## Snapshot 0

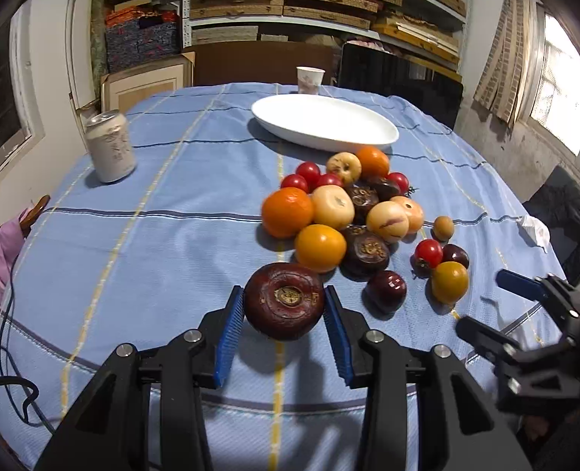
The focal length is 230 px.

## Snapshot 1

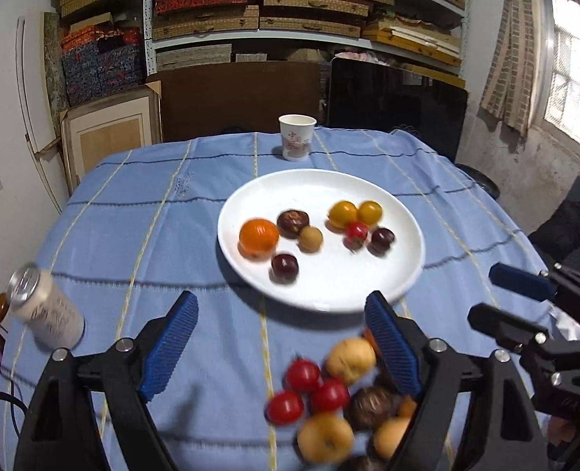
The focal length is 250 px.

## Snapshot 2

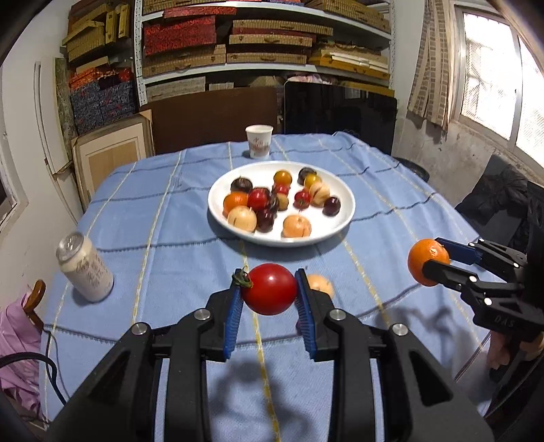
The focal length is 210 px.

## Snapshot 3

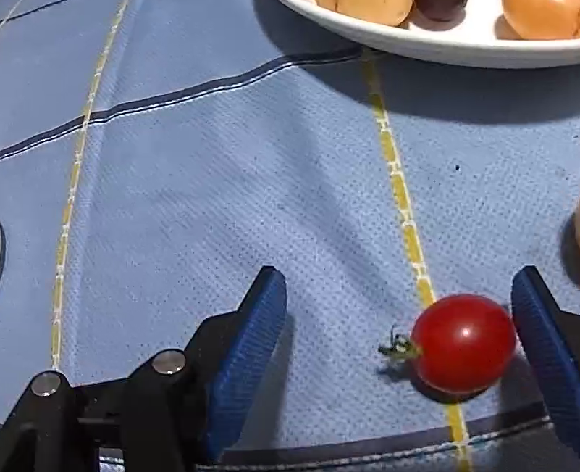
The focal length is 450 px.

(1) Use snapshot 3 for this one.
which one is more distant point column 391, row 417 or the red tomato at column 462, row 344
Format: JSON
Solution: {"value": "point column 391, row 417"}
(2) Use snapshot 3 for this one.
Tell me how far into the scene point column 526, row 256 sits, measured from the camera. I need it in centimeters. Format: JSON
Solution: {"value_cm": 13.6}
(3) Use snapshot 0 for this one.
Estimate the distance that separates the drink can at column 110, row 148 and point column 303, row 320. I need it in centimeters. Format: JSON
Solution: {"value_cm": 29.5}
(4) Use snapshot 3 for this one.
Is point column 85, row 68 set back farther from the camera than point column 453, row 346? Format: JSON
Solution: {"value": true}
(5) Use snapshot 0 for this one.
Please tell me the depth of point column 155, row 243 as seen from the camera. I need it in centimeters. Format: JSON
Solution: {"value_cm": 18.9}
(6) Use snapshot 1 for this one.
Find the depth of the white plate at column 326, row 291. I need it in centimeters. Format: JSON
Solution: {"value_cm": 26.1}
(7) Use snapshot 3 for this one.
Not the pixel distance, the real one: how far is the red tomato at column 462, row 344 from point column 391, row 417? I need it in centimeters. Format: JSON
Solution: {"value_cm": 3.8}
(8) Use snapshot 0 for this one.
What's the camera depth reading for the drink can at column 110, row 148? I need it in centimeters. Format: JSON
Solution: {"value_cm": 21.2}
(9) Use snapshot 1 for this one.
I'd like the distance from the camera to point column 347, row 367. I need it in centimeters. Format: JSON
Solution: {"value_cm": 17.8}
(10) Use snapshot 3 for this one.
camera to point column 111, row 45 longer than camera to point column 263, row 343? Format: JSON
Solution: {"value": true}
